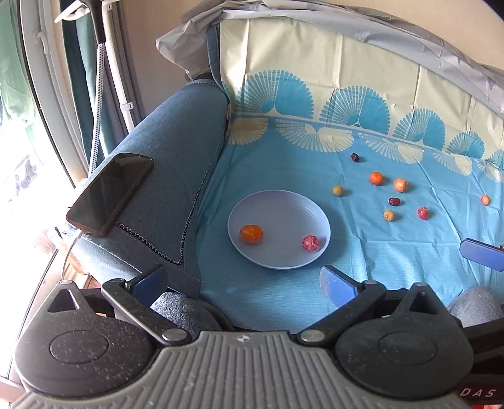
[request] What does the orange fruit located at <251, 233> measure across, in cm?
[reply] Approximately 4.2 centimetres.
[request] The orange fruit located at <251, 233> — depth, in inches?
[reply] Approximately 16.6 inches.
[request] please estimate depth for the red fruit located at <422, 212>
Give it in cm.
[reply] Approximately 46.2 centimetres.
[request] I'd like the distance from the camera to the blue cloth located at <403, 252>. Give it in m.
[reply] Approximately 0.407 metres.
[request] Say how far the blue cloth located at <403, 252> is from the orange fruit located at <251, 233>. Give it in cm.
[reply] Approximately 32.5 centimetres.
